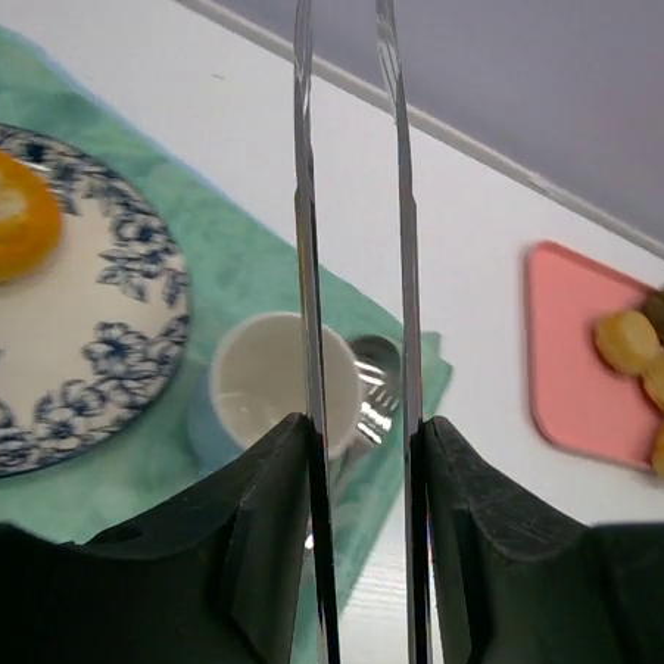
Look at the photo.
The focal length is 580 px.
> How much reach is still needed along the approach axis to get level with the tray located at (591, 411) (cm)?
22 centimeters.
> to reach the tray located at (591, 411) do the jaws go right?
Yes.
